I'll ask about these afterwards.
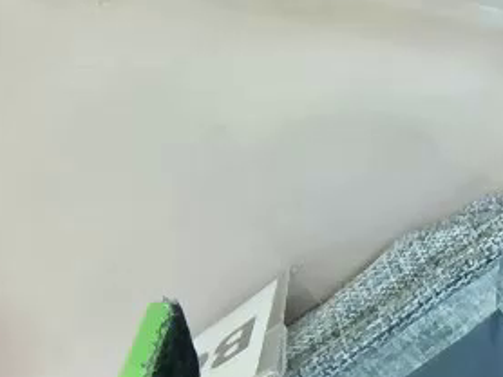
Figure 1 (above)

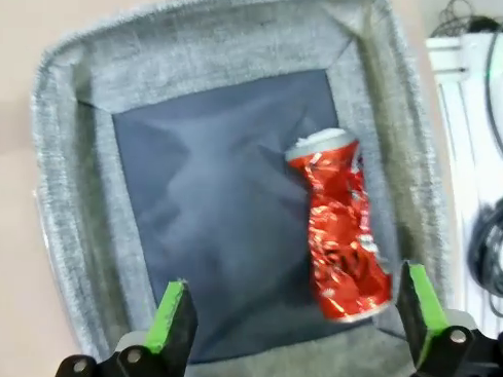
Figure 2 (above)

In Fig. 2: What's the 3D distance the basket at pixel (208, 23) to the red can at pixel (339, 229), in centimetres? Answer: Approx. 15.9 centimetres.
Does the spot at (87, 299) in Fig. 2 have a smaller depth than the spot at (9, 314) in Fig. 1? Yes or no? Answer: Yes.
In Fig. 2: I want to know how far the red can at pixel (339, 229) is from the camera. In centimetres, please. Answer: Approx. 23.5 centimetres.
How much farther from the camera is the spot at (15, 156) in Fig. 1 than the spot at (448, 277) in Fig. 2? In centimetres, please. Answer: 8.5 centimetres.
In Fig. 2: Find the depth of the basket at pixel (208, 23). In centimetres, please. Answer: Approx. 22.9 centimetres.
